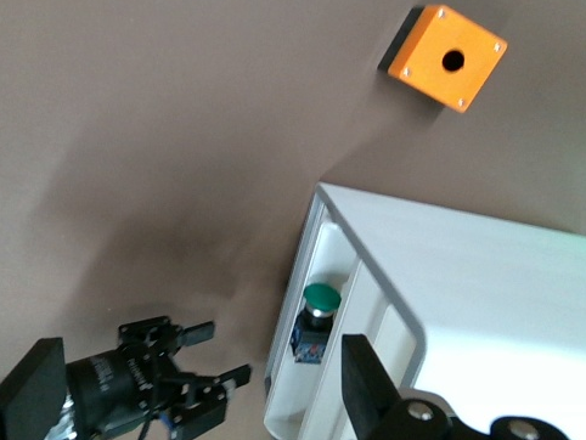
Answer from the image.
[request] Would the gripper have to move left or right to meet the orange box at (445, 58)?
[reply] From the hand's current position, the orange box is to the right.
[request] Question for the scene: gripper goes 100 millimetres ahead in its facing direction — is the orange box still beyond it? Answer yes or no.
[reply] yes
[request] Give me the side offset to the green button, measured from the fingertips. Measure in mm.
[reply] For the fingers to line up with the green button, the hand should shift 99 millimetres right.
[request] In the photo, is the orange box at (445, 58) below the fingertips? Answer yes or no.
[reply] No.
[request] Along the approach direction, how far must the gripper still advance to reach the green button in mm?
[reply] Measured along the approach axis, the fingertips are short of the green button by 283 millimetres.
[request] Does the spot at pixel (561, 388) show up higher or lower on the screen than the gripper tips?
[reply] The spot at pixel (561, 388) is lower in the picture.
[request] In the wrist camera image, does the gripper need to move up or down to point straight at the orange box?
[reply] The gripper, to aim squarely at the orange box, must move in the image up.
